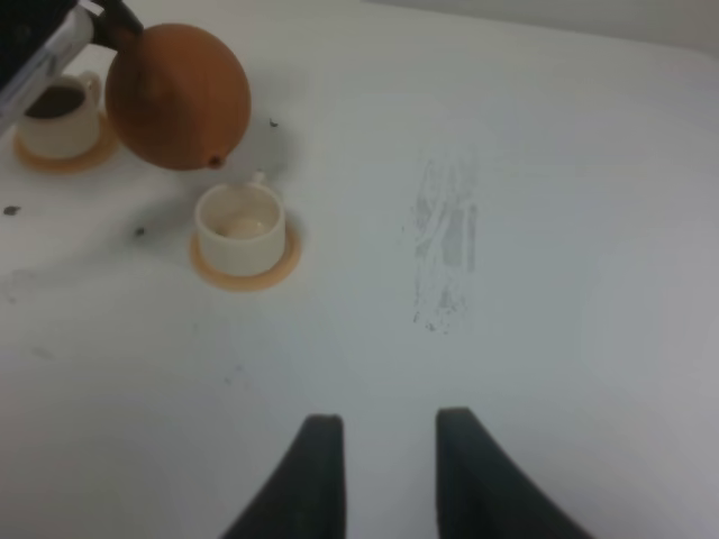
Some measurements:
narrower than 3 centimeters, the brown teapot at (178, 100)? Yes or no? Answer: no
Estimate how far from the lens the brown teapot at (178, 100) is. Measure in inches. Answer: about 15.4 inches
